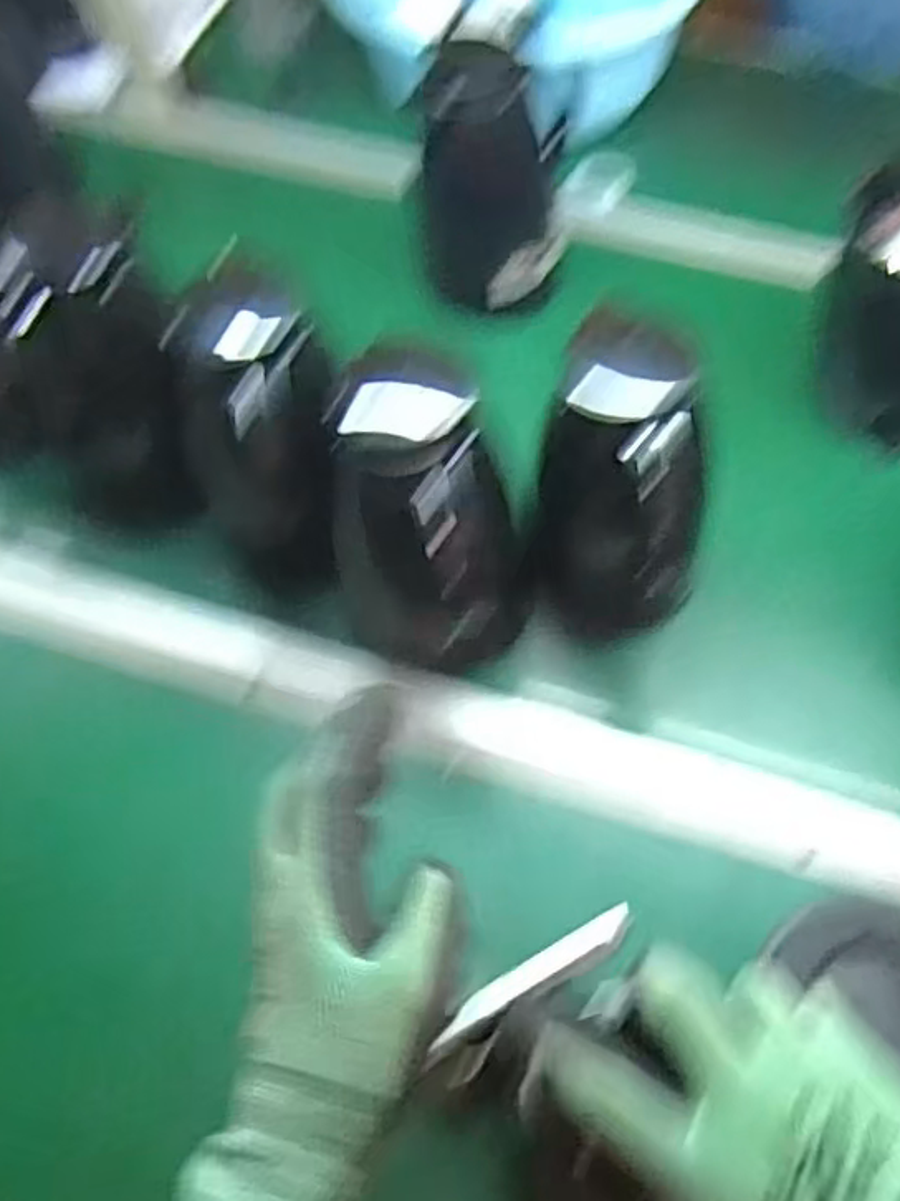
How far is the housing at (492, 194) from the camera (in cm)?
78.1
